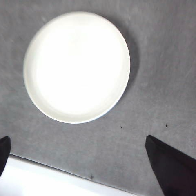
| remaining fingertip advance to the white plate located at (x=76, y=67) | 10 in |
